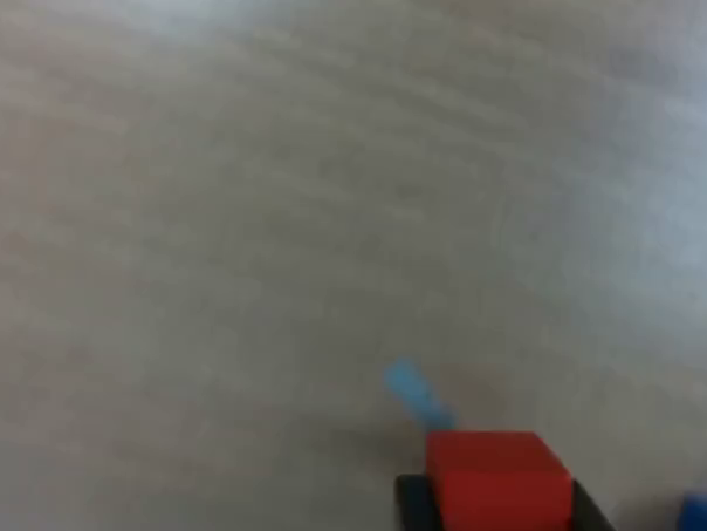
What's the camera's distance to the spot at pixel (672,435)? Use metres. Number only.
0.187
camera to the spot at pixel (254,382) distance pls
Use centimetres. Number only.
17.4
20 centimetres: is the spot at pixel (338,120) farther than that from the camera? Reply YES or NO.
NO
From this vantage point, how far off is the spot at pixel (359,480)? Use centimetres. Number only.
18.1
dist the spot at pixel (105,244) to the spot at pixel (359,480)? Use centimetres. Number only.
8.5
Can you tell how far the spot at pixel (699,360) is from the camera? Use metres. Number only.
0.185
